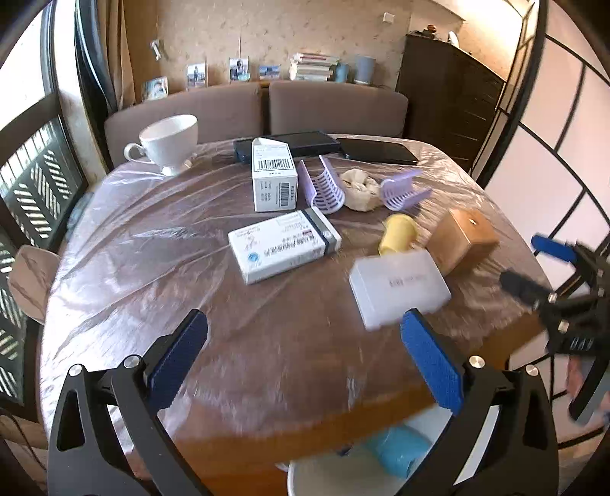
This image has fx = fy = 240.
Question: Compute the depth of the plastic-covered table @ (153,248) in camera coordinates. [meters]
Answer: ~0.197 meters

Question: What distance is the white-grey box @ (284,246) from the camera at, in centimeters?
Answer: ~19.2 centimeters

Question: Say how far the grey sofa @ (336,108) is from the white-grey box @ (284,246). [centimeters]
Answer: ~130.9 centimeters

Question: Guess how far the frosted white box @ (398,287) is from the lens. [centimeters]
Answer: ~16.4 centimeters

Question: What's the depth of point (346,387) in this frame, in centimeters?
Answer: ~13.9 centimeters

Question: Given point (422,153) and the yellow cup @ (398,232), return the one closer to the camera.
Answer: the yellow cup @ (398,232)

